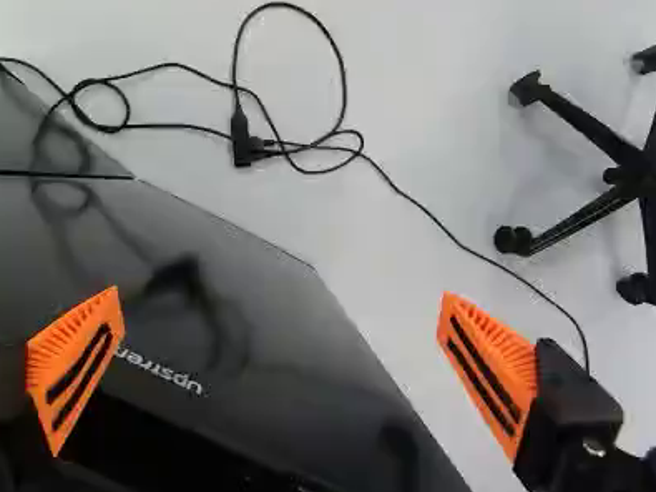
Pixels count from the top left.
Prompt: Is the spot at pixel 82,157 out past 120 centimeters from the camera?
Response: Nope.

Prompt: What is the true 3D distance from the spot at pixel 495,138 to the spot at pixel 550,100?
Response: ~14.0 centimeters.

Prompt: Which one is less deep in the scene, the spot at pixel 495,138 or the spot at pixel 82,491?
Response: The spot at pixel 82,491.

